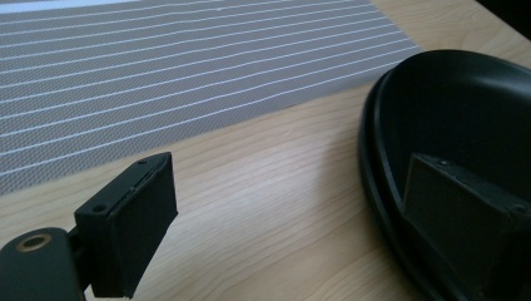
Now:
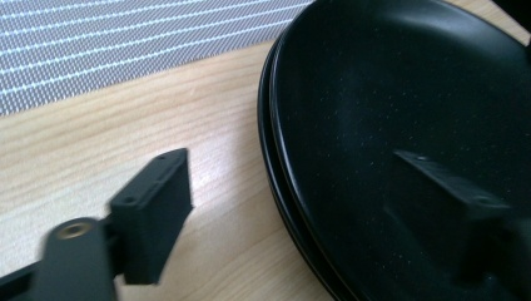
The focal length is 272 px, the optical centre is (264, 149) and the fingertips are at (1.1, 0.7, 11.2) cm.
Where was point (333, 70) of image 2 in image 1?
[410, 119]
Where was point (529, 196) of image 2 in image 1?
out of view
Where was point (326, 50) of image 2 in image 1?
[404, 102]
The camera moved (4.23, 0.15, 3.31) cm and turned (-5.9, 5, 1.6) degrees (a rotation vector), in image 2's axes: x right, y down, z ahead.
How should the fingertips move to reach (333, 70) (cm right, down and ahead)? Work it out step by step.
Match in image 1: (410, 119)
Lens distortion: small
Corrected for the turn = (410, 119) rotated by (5.9, -5, -1.6) degrees = (382, 88)
Disparity in x = 382 - 333 = 49 px
Pixels from centre = 382 - 264 = 118 px
Depth = (focal length * move right - pixels from centre * move ahead) / disparity = (272 * 4.23 - 118 * 3.31) / 49 = (1150.56 - 390.58) / 49 = 759.98 / 49 = 15.5 cm
Right of the camera = (x - centre x) * depth / focal length = (333 - 264) * 15.5 / 272 = 3.9 cm
Down from the camera = (y - centre y) * depth / focal length = (70 - 149) * 15.5 / 272 = -4.5 cm
From the fingertips = (right, down, depth) - fingertips = (3.9, -4.5, 15.5) - (1.1, 0.7, 11.2) = (2.8, -5.2, 4.3) cm
If I closed now, would that point be between the fingertips? no
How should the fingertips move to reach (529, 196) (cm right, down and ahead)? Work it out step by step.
Match in image 1: out of view, so can't triangulate
Depth by eye ≈ 15.9 cm
Right of the camera = (x - centre x) * depth / focal length = (529 - 264) * 15.9 / 272 = 15.5 cm
Down from the camera = (y - centre y) * depth / focal length = (196 - 149) * 15.9 / 272 = 2.7 cm
From the fingertips = (right, down, depth) - fingertips = (15.5, 2.7, 15.9) - (1.1, 0.7, 11.2) = (14.4, 2.0, 4.7) cm
If I closed now, would that point be between the fingertips? no
